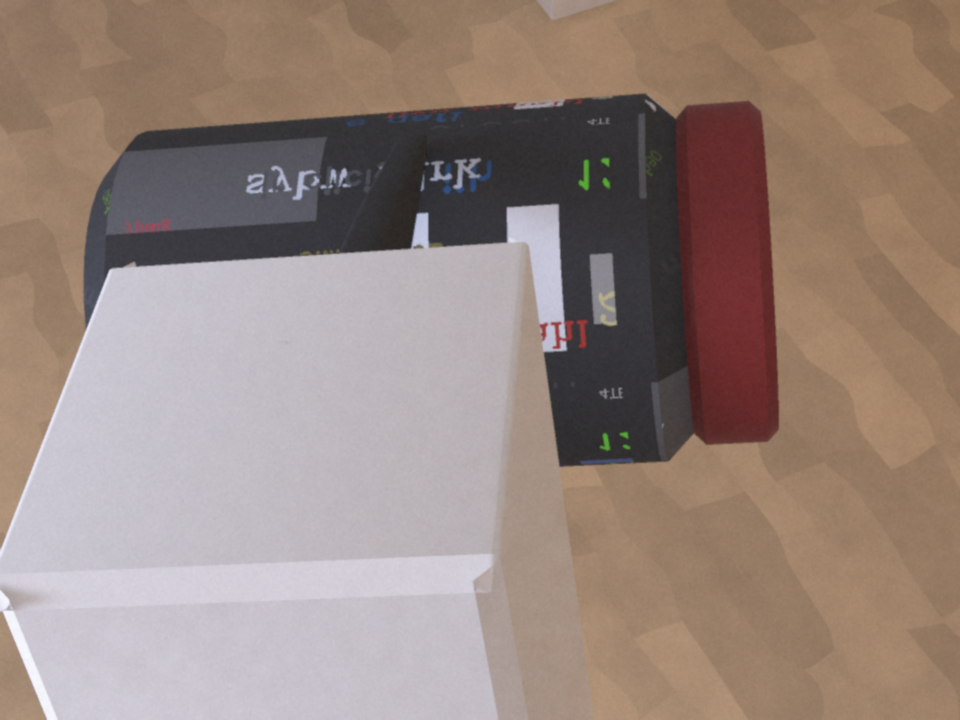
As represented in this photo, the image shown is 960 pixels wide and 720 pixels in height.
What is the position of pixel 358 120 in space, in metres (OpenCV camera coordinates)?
(-0.022, -0.043, 0.333)

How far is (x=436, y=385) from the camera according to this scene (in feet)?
0.701

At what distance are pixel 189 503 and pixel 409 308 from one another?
39 mm

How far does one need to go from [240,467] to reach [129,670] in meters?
0.025

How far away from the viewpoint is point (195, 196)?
0.320 metres

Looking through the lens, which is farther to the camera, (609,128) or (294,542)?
(609,128)

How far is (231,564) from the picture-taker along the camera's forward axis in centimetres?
19.4

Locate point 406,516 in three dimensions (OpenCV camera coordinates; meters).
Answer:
(-0.008, 0.017, 0.197)

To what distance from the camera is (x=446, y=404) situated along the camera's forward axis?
0.211 meters

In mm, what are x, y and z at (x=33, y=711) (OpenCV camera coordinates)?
(-384, 303, 1596)

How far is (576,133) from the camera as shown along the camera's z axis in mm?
317

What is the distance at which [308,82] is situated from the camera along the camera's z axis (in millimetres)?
2091

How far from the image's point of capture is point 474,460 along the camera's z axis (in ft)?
0.664

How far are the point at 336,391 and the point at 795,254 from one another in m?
1.784

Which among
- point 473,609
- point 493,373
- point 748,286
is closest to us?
point 473,609

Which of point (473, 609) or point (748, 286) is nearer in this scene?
point (473, 609)

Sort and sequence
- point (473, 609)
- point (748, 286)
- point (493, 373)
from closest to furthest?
point (473, 609)
point (493, 373)
point (748, 286)

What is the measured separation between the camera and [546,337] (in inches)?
12.14

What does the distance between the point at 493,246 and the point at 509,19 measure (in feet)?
6.478

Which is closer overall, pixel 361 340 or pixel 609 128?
pixel 361 340

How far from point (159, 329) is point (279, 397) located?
23mm

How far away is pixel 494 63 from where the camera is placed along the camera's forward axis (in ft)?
6.965

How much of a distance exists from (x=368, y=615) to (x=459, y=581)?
0.035ft
